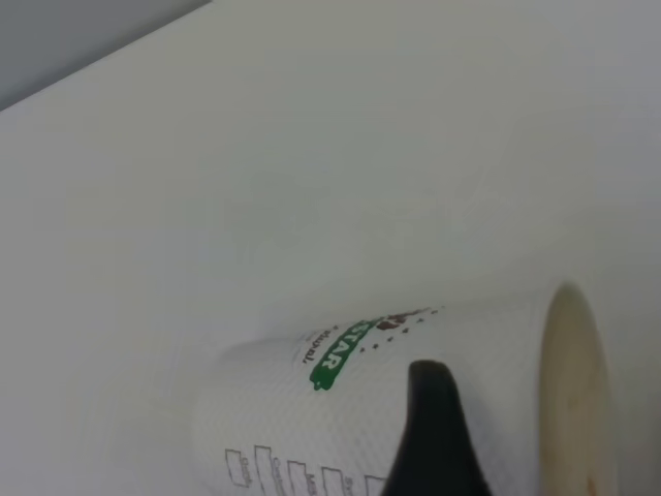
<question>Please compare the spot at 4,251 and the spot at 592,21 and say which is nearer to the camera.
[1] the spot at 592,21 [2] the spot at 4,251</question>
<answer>[1] the spot at 592,21</answer>
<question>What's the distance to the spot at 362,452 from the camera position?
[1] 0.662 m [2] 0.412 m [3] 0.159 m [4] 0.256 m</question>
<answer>[3] 0.159 m</answer>
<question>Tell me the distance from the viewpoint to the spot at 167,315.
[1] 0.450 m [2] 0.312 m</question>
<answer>[2] 0.312 m</answer>
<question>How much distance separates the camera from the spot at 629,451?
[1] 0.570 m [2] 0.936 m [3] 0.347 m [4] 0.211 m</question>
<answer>[4] 0.211 m</answer>
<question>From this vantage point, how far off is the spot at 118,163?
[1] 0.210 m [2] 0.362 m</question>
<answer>[2] 0.362 m</answer>
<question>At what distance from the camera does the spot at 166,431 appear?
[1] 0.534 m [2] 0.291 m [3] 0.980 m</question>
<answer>[2] 0.291 m</answer>
